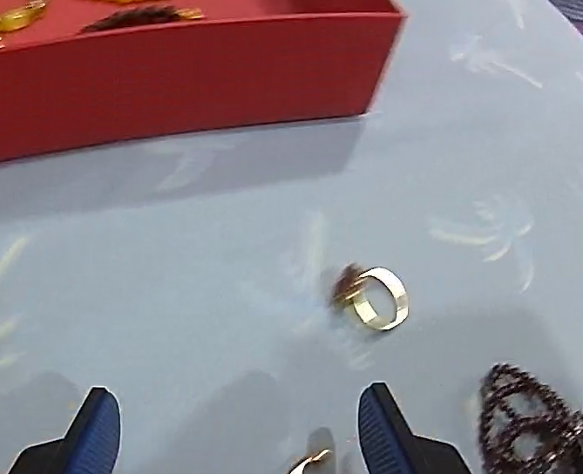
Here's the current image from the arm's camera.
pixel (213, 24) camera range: 15.3 cm
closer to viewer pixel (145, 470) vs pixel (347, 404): Pixel (145, 470)
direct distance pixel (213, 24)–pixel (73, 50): 4.3 cm
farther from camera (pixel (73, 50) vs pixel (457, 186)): Pixel (457, 186)
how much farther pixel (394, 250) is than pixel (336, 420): 3.6 cm
